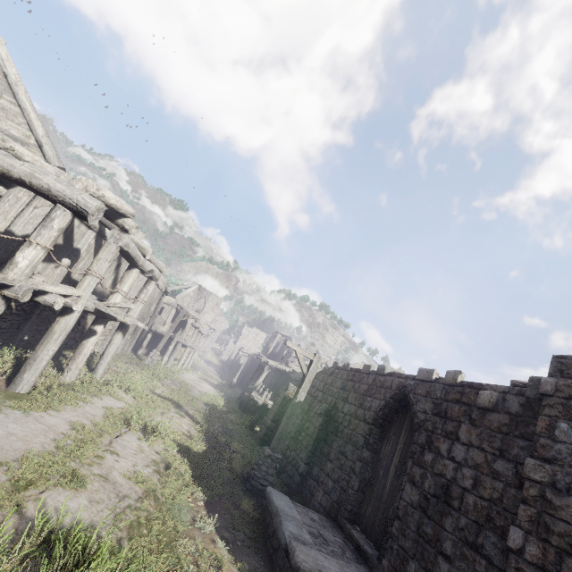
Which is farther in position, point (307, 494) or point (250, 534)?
point (307, 494)

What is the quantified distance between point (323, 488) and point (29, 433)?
27.6 feet

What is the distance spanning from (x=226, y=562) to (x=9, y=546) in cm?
365

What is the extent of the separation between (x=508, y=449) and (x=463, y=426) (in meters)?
1.05

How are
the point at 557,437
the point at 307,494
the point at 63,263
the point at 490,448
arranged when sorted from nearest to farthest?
the point at 557,437, the point at 490,448, the point at 63,263, the point at 307,494

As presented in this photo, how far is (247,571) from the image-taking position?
17.4 feet

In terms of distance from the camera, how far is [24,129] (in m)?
8.77

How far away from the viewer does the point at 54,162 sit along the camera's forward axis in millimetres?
8703

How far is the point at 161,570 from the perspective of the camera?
434 cm

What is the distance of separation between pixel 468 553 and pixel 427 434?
7.63ft

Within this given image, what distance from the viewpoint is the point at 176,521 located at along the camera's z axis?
5.38 metres

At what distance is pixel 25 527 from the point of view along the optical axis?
12.2 ft

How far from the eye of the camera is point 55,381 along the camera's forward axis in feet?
29.1

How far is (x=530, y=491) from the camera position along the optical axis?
4.54 metres

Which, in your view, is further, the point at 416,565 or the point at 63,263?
the point at 63,263

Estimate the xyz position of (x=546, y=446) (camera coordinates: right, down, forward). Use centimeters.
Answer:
(426, 262, 468)

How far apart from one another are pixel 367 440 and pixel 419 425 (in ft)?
6.96

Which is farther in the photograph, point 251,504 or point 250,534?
point 251,504

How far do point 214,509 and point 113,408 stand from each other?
4205 millimetres

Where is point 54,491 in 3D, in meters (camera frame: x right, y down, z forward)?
(-3.67, 3.24, 4.52)

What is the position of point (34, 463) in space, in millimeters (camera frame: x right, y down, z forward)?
(-4165, 2937, 4734)

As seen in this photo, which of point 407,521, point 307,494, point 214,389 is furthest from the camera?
point 214,389

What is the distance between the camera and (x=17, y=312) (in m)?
8.96
